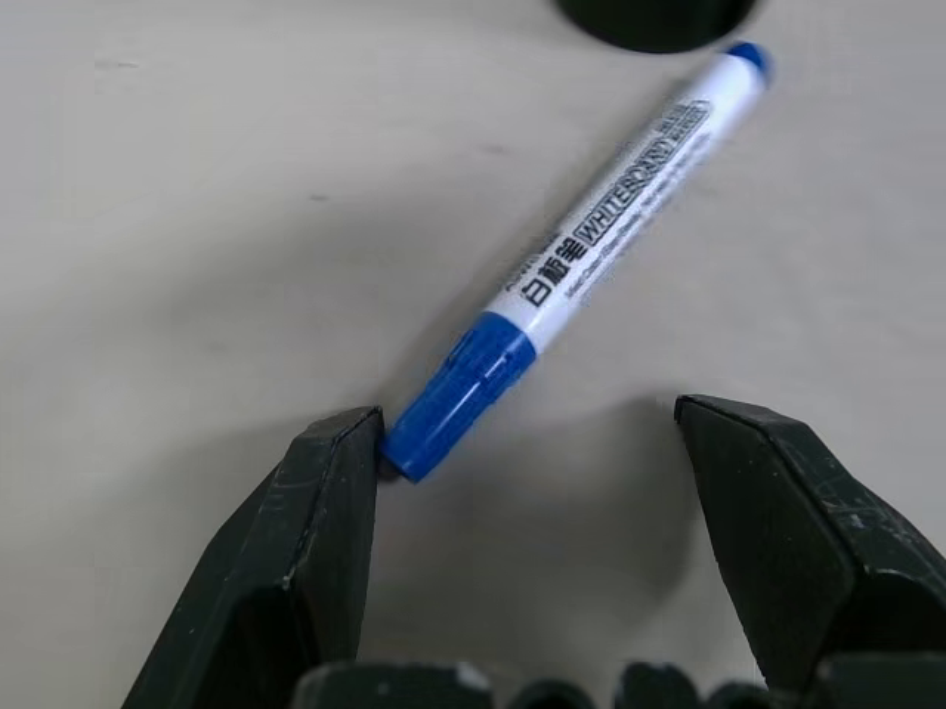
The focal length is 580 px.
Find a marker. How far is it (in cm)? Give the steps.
Pixel: (590, 251)
Edges: (549, 236), (599, 278)
Span in pixels = √((599 - 549)² + (278 - 236)²) = 65 px
Real span ≈ 1.3 cm
Distance from the camera = focal length · real span / span in pixels = 580 · 1.3 / 65 = 11.6 cm
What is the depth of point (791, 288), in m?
0.117
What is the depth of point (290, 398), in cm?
11.0
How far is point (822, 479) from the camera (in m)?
0.069
